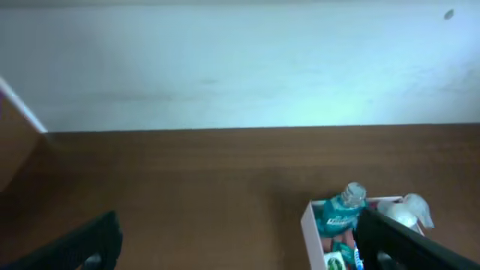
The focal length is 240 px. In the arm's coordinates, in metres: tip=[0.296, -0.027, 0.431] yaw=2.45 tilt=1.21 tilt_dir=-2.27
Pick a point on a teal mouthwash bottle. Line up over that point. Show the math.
Teal mouthwash bottle: at (343, 206)
Going straight down, the gripper lands: below the picture
Error right in the picture ≈ 0.181 m
Error up in the picture ≈ 0.159 m
Picture right, in the arm's axes = (cos(yaw), sin(yaw)) = (cos(2.45), sin(2.45)) = (-0.770, 0.638)
Picture up, in the arm's axes = (-sin(yaw), cos(yaw)) = (-0.638, -0.770)
Move = error right × picture right + error up × picture up = 0.181 × (-0.770, 0.638) + 0.159 × (-0.638, -0.770) = (-0.241, -0.007) m
Target = tip + move = (0.296, -0.027) + (-0.241, -0.007) = (0.055, -0.034) m
Distance to move = √((-0.241)² + (-0.007)²) = 0.241 m
Lined up already (within 0.02 m)? 0.241 ≥ 0.02, so no
